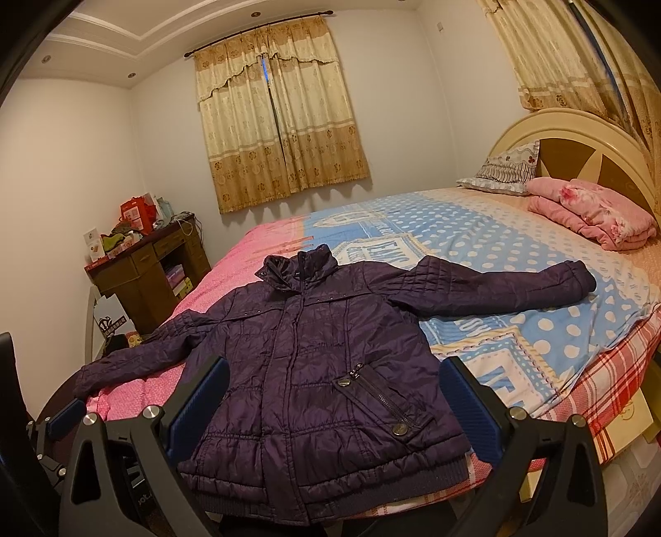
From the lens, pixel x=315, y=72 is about 1.76 metres away.
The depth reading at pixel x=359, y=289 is 0.55 metres.
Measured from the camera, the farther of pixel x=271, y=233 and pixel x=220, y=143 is pixel x=220, y=143.
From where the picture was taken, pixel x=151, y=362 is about 0.41 metres away.
